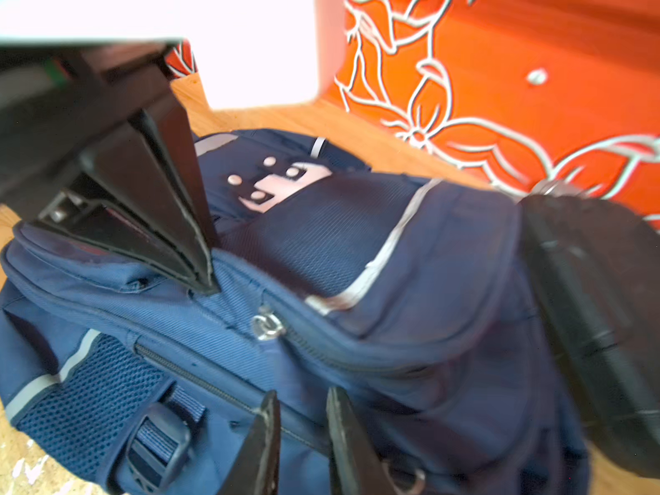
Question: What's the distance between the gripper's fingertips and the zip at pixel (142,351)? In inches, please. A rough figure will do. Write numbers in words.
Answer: four inches

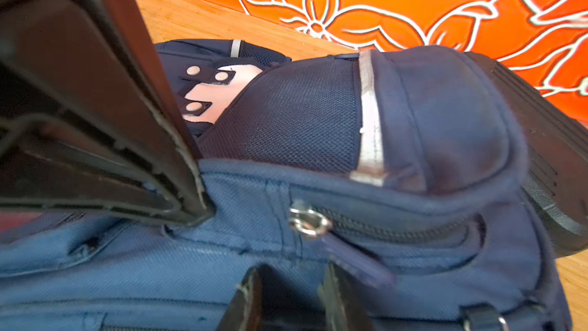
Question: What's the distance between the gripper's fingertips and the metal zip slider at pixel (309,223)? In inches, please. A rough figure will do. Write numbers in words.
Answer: one inch

